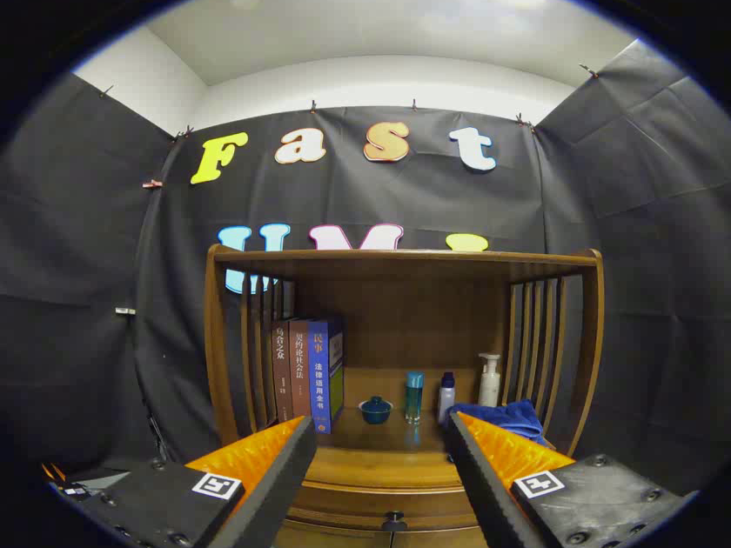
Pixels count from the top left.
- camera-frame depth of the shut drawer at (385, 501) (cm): 28.1
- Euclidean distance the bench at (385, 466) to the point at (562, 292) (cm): 45.9
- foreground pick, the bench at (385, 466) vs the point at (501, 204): bench at (385, 466)
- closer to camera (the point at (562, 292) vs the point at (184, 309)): point at (562, 292)
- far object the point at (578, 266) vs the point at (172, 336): point at (172, 336)
